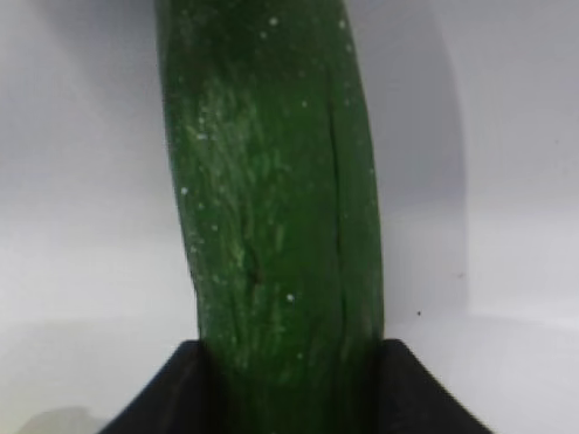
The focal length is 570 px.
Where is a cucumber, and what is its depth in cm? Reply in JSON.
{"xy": [275, 234], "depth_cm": 9.8}
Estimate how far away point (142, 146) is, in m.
0.147
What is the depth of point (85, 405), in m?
0.148
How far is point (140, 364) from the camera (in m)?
0.148
